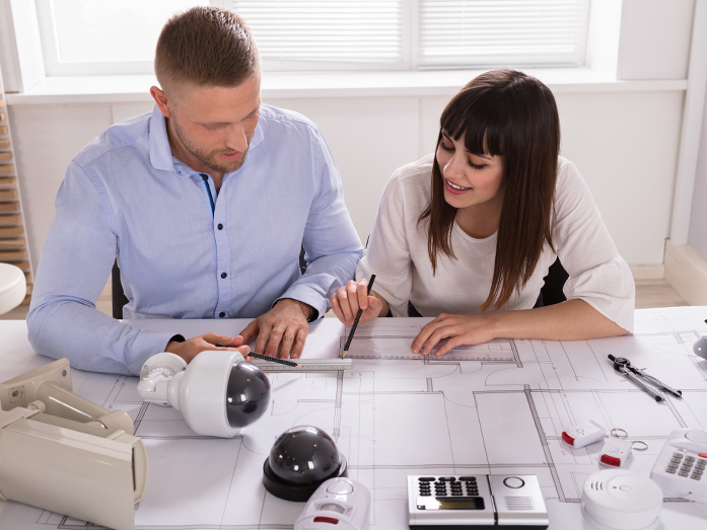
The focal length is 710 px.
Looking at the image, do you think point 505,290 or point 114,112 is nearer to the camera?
point 505,290

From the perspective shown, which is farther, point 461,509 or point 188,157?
point 188,157

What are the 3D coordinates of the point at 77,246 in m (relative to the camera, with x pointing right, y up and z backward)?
(-0.59, 0.04, -1.52)

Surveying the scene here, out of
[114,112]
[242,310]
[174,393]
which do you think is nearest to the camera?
[174,393]

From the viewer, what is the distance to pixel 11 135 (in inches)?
129

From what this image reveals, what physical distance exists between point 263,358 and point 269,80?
2.42 metres

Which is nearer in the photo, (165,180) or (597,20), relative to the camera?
(165,180)

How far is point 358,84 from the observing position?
3.34 m

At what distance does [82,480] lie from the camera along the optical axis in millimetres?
951

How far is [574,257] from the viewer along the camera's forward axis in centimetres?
161

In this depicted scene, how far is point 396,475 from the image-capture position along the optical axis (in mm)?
1060

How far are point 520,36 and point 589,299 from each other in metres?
2.47

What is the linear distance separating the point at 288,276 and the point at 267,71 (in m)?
2.12

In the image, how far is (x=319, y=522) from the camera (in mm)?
905

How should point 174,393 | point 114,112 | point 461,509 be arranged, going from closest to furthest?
point 461,509, point 174,393, point 114,112

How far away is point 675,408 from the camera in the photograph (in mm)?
1215

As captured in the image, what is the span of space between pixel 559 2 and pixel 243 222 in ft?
8.47

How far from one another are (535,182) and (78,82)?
2.72m

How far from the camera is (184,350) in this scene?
136cm

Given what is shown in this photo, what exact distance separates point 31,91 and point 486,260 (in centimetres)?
251

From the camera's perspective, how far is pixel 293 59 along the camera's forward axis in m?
3.64

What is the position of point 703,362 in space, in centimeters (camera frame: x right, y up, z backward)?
(67, -19, -136)

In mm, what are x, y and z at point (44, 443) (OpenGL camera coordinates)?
(-429, -248, -988)
